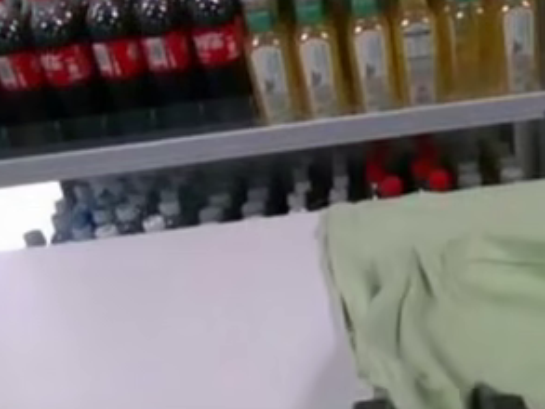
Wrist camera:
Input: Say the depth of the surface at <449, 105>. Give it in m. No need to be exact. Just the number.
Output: 0.88
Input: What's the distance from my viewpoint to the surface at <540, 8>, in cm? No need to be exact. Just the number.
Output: 85
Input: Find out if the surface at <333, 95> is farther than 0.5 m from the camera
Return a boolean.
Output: true
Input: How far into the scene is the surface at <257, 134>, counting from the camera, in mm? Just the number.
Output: 927
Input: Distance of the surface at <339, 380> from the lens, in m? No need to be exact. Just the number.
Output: 0.25
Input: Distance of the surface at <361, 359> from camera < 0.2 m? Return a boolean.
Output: false
